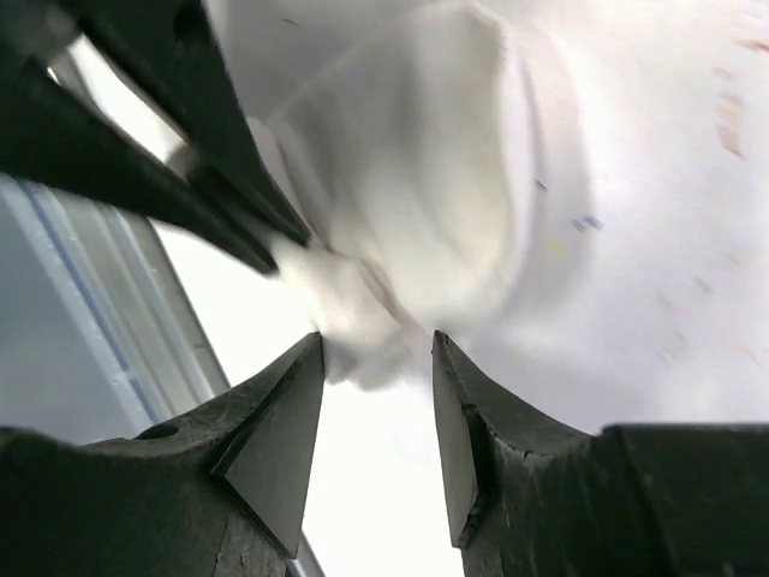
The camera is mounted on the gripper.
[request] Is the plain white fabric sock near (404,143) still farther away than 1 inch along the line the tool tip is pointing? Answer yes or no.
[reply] Yes.
